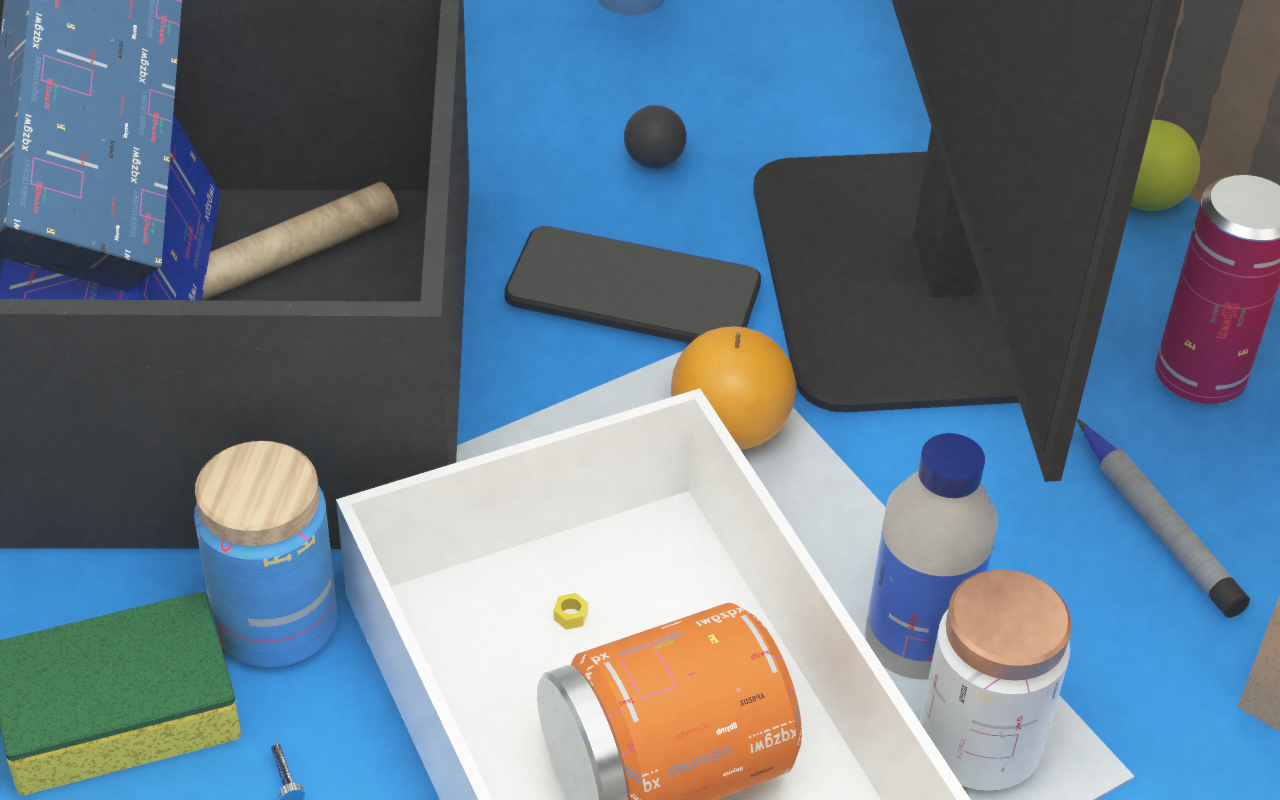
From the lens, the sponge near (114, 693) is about 40.9 inches away.
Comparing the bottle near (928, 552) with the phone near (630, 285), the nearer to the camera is the bottle.
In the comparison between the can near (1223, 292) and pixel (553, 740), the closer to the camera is pixel (553, 740).
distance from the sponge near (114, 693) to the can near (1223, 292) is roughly 24.4 inches
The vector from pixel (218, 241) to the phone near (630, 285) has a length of 9.9 inches.
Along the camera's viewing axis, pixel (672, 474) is 45.9 inches out.
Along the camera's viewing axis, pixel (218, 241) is 51.7 inches out.
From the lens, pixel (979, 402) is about 48.8 inches away.
